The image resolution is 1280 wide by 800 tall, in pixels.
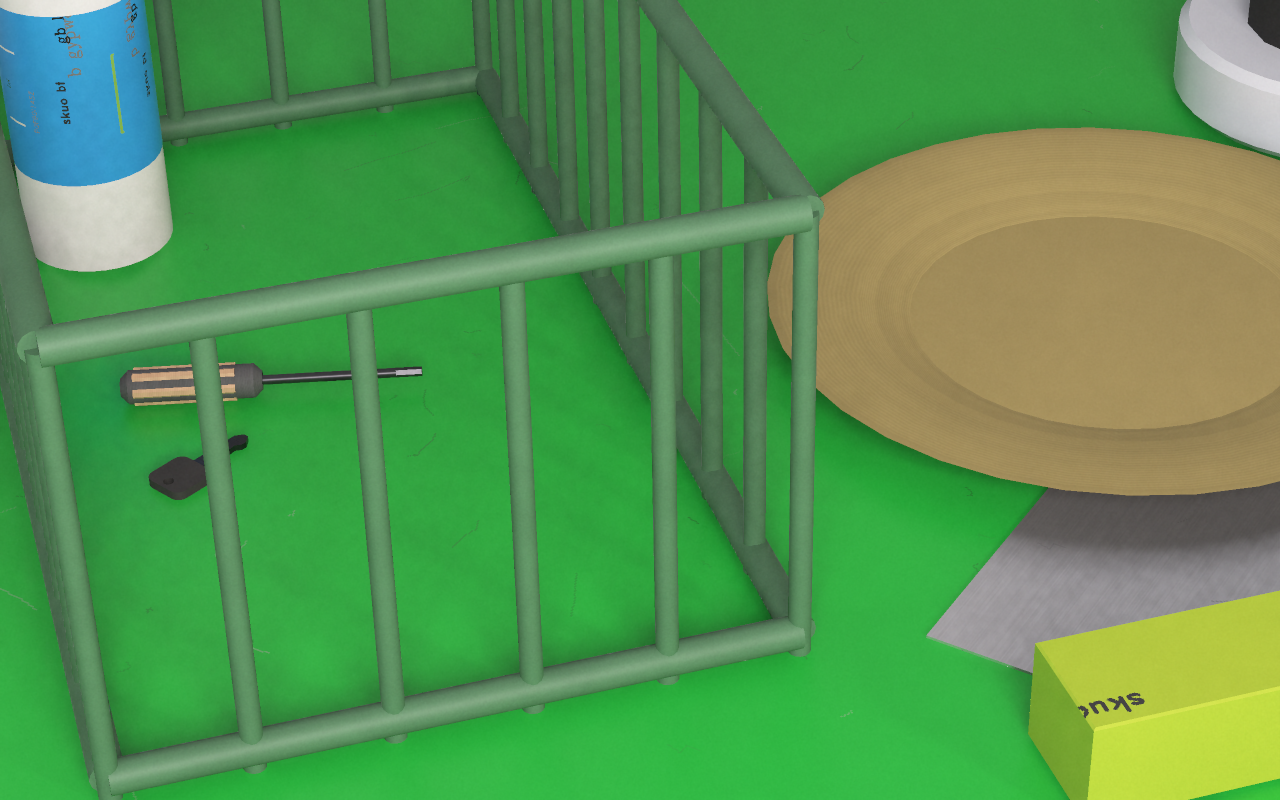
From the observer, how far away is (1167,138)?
121.1 cm

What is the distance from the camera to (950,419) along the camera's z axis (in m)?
1.048

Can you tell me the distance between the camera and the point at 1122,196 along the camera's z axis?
1186 millimetres

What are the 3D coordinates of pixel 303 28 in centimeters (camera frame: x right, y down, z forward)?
(-15.8, -17.4, 134.4)

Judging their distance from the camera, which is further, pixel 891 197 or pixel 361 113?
pixel 361 113

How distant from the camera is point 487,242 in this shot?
1.181 metres

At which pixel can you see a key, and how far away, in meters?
(187,473), 1.044 meters

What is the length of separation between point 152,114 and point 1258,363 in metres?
0.447

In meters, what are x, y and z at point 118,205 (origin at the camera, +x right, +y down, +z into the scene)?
(-0.210, -0.078, 1.155)

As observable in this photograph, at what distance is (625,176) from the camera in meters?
1.057

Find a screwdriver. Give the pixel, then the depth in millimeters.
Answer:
(233, 377), 1080 millimeters

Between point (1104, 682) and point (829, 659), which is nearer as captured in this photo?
point (1104, 682)

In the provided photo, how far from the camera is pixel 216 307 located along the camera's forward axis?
81.7 centimetres

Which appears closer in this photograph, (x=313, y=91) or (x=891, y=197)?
(x=891, y=197)

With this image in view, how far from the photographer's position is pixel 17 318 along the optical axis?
815 mm

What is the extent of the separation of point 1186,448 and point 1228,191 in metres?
0.187

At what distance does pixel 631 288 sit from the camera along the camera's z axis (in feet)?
3.553

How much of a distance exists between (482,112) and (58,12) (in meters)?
0.231

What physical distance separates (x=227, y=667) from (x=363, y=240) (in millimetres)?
275
